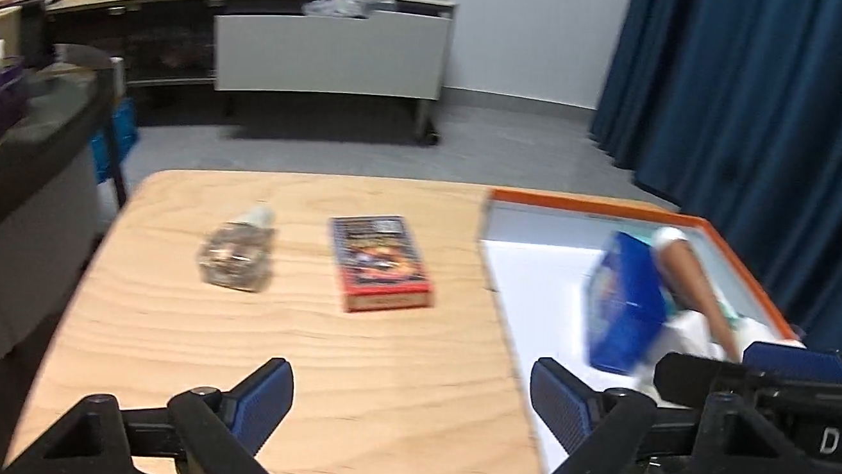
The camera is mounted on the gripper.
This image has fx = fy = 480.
- Say the blue box at (627, 306) is blown leftward. Does it drift toward the middle or the edge of the image?
Options: the edge | the middle
- the middle
- After a horizontal flip (left swapped with right), which half of the image would the part of the blue box at (627, 306) be in, right or left?
Options: left | right
- left
- If a crop mistakenly cut the brown tube out of the photo, which half was removed, right or left?
Options: right | left
- right
- Does moving the brown tube to the image centre require increasing its x-coordinate?
Options: yes | no
- no
